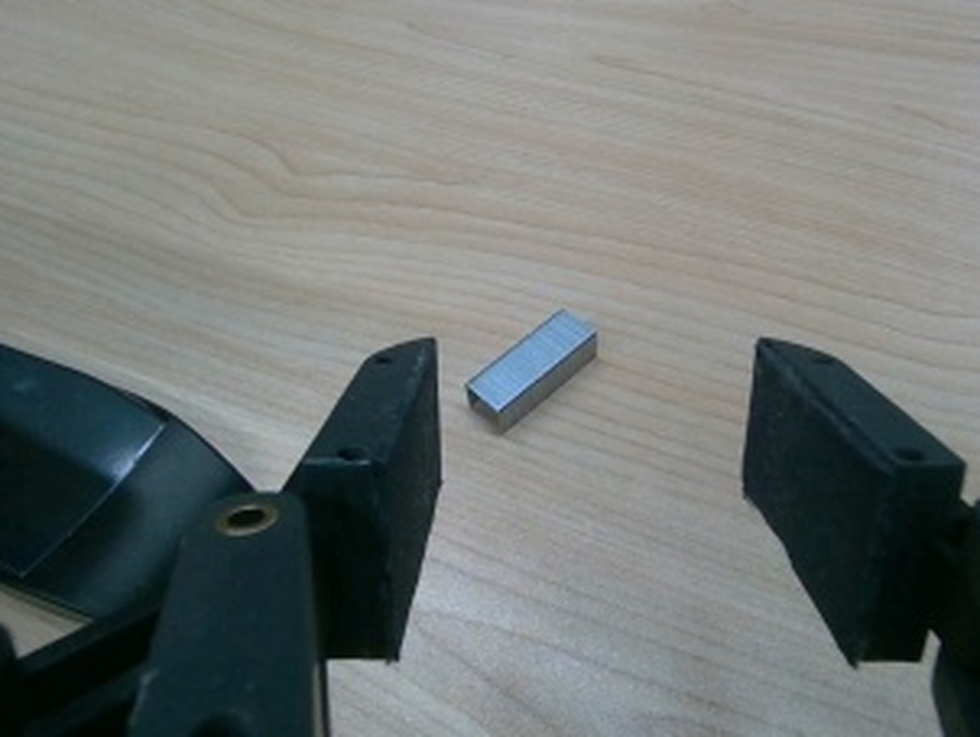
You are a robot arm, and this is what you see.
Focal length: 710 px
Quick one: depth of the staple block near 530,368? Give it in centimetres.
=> 17.7
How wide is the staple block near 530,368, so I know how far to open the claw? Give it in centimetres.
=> 1.6
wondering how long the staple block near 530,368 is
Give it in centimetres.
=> 3.6
